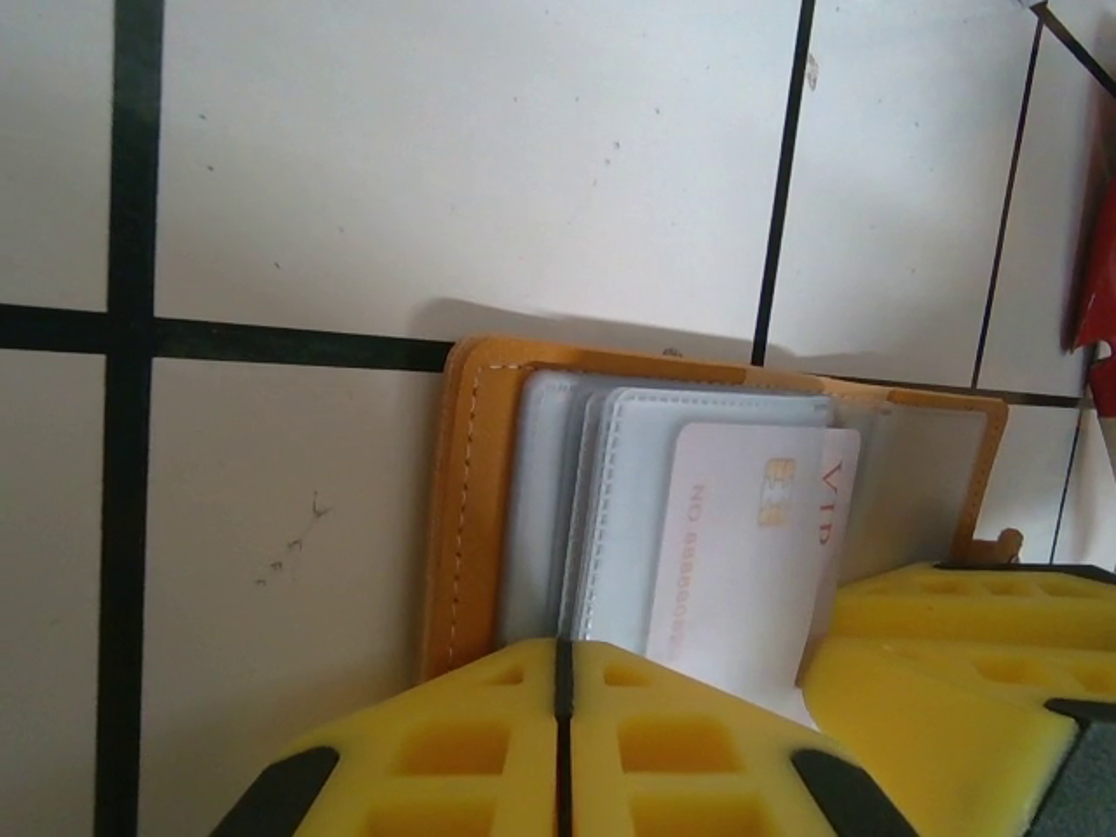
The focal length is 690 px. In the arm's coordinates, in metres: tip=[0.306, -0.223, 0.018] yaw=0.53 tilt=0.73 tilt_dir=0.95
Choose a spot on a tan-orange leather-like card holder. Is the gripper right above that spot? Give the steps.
Tan-orange leather-like card holder: at (485, 367)
Spot straight below the gripper: (514, 640)
Error right in the image ≈ -0.008 m
Error up in the image ≈ 0.042 m
Image right, in the arm's axes = (cos(yaw), sin(yaw)) = (cos(0.53), sin(0.53)) = (0.863, 0.506)
Image up, in the arm's axes = (-sin(yaw), cos(yaw)) = (-0.506, 0.863)
Move = error right × image right + error up × image up = -0.008 × (0.863, 0.506) + 0.042 × (-0.506, 0.863) = (-0.028, 0.032) m
New position = tip + move = (0.306, -0.223) + (-0.028, 0.032) = (0.278, -0.191) m
Length of the move = √((-0.028)² + 0.032²) = 0.043 m
Lined up (within 0.02 m)? 0.043 ≥ 0.02, so no
